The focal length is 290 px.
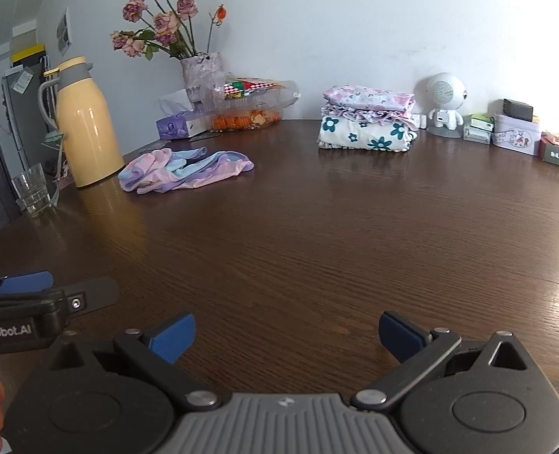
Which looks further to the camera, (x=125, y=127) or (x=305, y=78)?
(x=125, y=127)

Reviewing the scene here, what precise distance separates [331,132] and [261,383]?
1.275ft

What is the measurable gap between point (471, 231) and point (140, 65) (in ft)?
4.52

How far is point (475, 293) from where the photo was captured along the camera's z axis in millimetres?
162

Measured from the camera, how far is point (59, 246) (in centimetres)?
32.9

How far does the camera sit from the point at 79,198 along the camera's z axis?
50.9cm

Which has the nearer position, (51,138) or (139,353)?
(139,353)

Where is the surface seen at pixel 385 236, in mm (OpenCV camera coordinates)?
(91, 7, 236)

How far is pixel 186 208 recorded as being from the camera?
13.70 inches

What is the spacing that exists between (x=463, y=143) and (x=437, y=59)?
0.21m

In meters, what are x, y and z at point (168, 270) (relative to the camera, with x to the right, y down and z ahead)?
(-0.097, 0.038, 0.239)

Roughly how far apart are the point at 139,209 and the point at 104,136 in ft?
1.12

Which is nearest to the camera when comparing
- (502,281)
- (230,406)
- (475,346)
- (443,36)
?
(230,406)

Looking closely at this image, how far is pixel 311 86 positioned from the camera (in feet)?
2.29

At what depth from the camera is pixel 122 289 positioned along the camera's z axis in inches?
8.87

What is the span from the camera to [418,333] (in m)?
0.09

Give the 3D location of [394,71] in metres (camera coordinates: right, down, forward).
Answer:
(0.259, -0.359, 0.555)

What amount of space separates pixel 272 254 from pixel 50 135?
2.122ft

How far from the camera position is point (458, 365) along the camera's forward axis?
71 mm

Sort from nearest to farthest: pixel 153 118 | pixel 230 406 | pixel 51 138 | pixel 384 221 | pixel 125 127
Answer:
pixel 230 406 → pixel 384 221 → pixel 51 138 → pixel 153 118 → pixel 125 127

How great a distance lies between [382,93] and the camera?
15.40 inches

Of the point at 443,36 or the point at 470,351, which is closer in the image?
the point at 470,351

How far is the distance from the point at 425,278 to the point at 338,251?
7.3 cm
